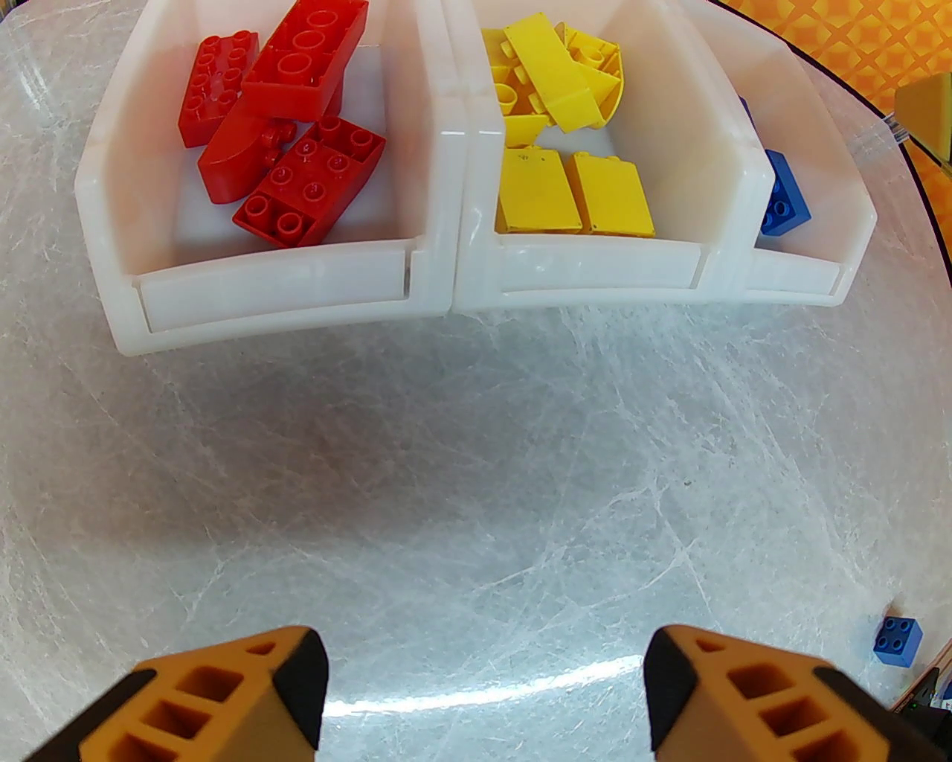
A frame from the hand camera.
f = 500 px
Q1. For a vector drawn from the blue brick at pixel (x=788, y=213) to the small red lego at pixel (x=295, y=75) in image coordinates, does its horizontal component point right or left?
[a] left [b] right
A1. [a] left

Q2. If every pixel's x is replaced by image width minus x, does the blue brick at pixel (x=788, y=213) then sit to the right or left of the small red lego at pixel (x=295, y=75)?
[a] right [b] left
A2. [b] left

